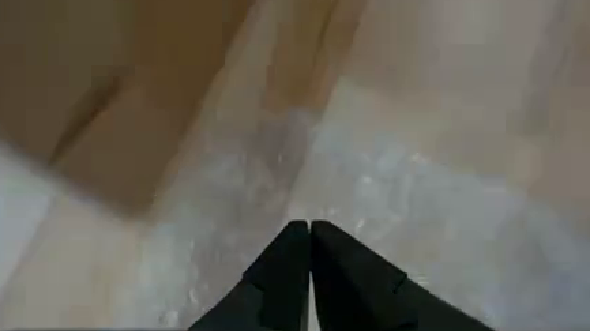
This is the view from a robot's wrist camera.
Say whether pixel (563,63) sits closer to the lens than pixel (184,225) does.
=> No.
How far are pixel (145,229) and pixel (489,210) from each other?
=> Straight line: 152 mm.
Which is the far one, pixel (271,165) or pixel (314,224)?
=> Pixel (271,165) is further.
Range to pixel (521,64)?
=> I'd estimate 226 mm.
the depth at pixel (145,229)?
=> Approximately 188 mm.
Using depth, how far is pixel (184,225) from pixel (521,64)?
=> The distance is about 182 mm.
